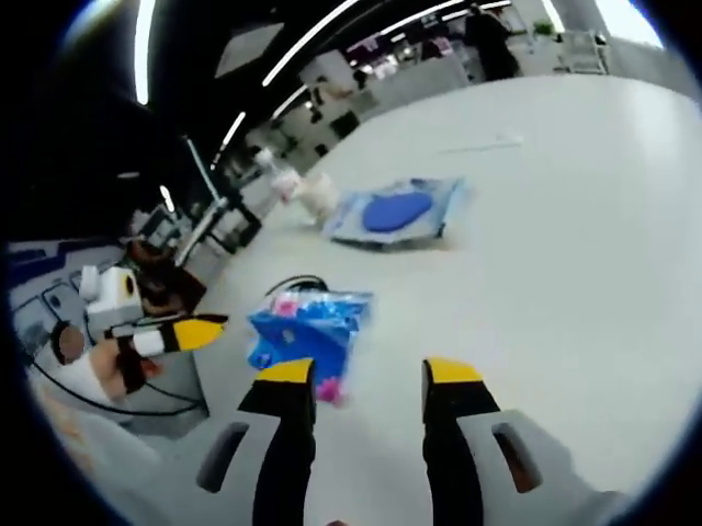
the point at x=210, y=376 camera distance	29.9 cm
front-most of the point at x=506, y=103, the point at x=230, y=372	the point at x=230, y=372
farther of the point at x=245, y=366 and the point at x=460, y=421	the point at x=245, y=366
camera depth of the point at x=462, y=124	41.6 cm
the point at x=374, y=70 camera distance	267.5 cm
